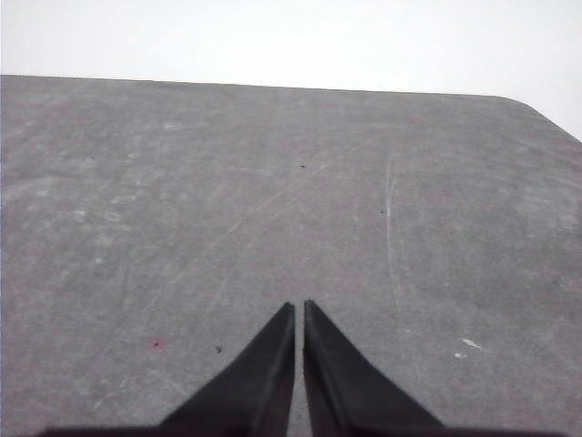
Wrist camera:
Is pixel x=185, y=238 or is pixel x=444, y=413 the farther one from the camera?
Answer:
pixel x=185, y=238
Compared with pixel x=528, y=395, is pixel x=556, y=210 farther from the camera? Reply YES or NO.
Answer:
YES
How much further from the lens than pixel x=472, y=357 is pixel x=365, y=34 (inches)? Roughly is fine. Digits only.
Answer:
15
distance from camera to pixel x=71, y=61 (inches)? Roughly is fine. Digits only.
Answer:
26
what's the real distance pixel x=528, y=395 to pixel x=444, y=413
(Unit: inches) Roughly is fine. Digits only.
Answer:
2
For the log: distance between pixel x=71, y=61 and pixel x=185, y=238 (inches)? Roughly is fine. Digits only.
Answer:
20
